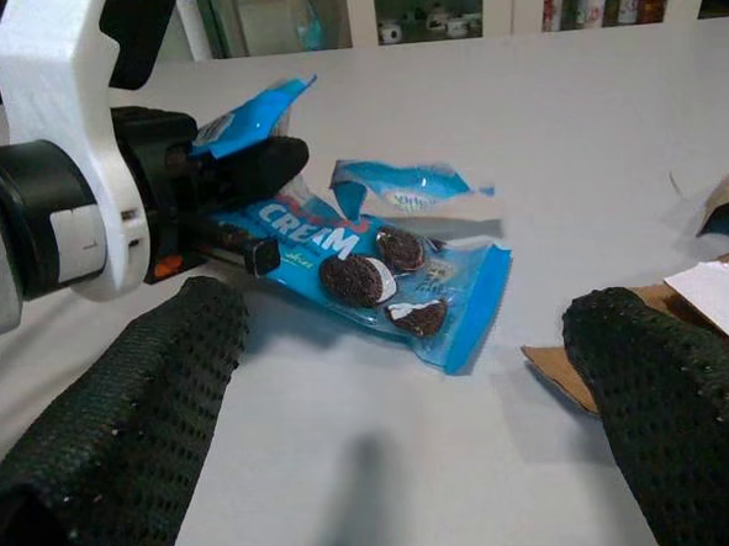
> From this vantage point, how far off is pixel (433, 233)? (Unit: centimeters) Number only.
26.8
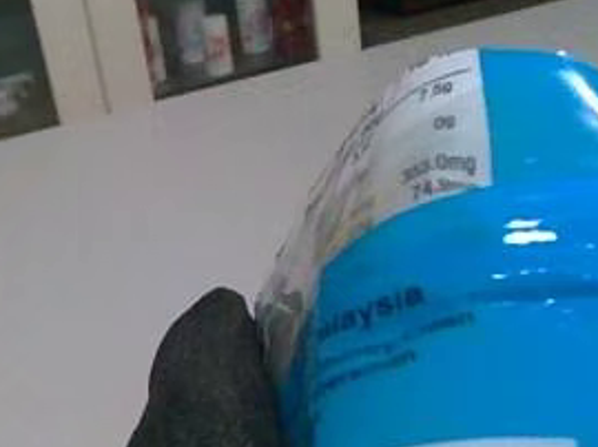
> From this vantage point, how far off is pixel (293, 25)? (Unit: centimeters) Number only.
118.5
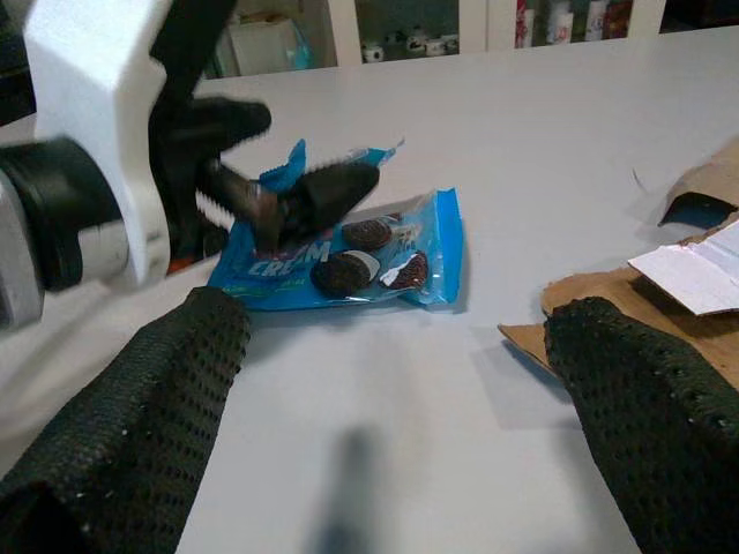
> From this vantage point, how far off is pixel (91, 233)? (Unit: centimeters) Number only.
13.8
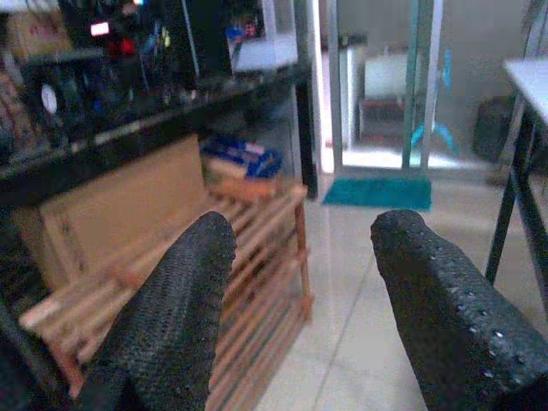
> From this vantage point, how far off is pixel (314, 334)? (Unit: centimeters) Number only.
103.5
